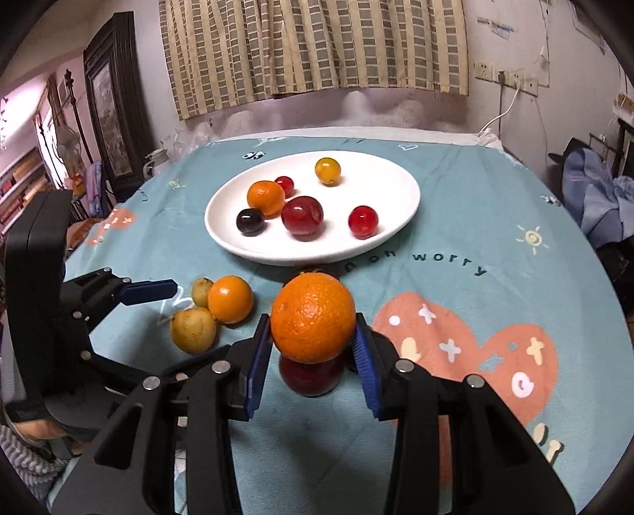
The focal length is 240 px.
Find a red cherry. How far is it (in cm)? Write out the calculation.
Location: (364, 218)
Endpoints: (348, 222), (378, 222)
Apparent size = 378 - 348 = 30 px
Actual size ~ 2.9 cm
Distance = focal length * actual size / apparent size = 240 * 2.9 / 30 = 23.2 cm
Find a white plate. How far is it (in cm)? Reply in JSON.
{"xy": [373, 181], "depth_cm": 31.7}
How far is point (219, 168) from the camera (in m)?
0.473
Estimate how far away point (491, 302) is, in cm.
15.5
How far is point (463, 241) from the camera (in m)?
0.212
